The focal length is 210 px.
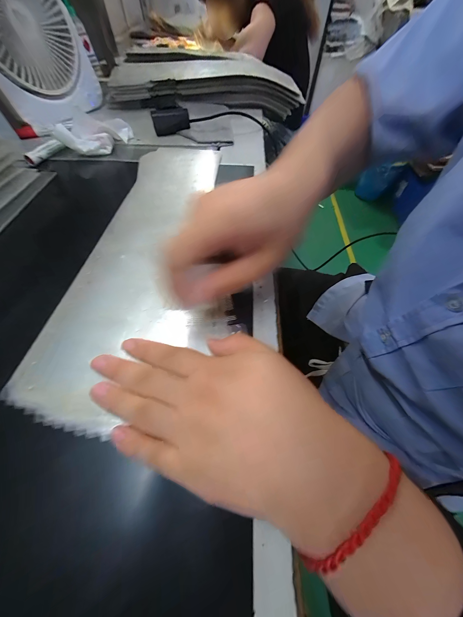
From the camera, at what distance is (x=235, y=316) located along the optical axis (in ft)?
0.64

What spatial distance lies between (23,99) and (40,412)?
0.56 meters

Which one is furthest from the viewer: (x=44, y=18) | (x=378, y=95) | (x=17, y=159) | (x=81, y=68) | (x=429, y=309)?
(x=81, y=68)

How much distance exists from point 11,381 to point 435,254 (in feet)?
1.19

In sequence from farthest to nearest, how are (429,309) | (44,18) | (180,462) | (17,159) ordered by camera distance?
1. (44,18)
2. (17,159)
3. (429,309)
4. (180,462)

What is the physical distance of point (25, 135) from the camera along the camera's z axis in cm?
38.8

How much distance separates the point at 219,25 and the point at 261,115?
80.9 cm

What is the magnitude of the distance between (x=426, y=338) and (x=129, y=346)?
0.824 feet

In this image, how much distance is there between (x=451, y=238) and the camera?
16.5 centimetres

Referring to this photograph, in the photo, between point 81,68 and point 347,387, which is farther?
point 81,68

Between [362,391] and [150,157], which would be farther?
[150,157]

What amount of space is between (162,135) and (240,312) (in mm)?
431

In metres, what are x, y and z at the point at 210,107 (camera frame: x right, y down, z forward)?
(-0.048, -0.464, 0.475)

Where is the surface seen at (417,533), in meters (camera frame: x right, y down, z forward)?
(0.081, 0.098, 0.090)

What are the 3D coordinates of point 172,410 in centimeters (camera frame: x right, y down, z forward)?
(-3.8, 6.6, 13.2)

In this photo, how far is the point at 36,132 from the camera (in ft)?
1.30

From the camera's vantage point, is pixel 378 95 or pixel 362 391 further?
pixel 362 391

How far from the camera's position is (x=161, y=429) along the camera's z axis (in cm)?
13.0

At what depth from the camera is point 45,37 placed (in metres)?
0.36

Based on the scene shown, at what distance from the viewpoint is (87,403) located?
152mm

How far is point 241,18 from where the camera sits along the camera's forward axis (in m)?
0.81

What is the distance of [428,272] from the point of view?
179 millimetres

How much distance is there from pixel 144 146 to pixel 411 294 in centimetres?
48.4
